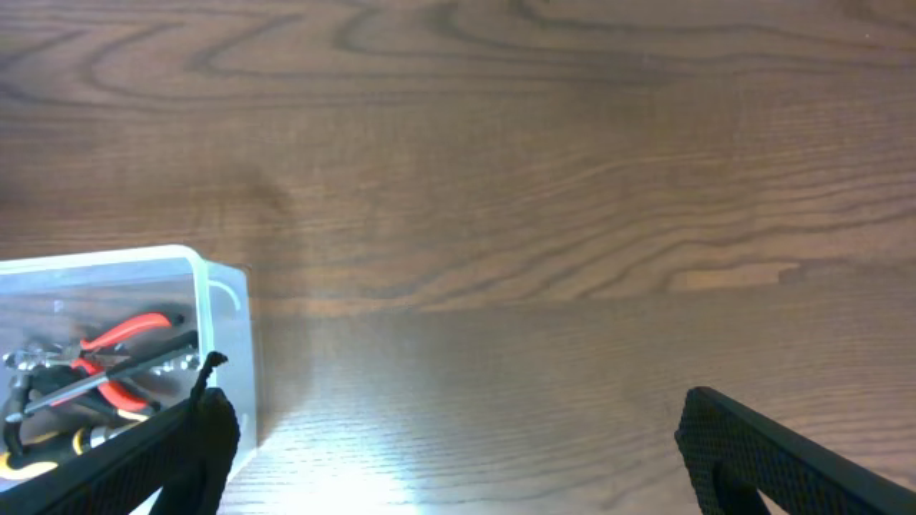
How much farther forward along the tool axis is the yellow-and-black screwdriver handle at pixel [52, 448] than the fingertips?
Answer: 7.7 inches
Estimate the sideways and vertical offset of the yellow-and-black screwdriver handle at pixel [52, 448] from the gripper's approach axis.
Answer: 12.6 inches left; 8.7 inches down
